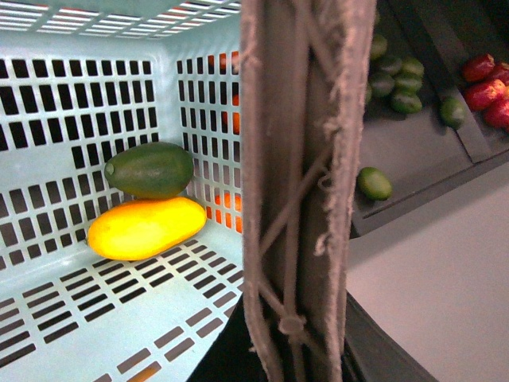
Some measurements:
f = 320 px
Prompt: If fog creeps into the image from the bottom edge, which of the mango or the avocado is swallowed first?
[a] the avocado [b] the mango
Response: [b]

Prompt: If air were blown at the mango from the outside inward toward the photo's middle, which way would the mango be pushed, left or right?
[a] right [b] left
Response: [a]

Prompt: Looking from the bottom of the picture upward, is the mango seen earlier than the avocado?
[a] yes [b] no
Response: [a]

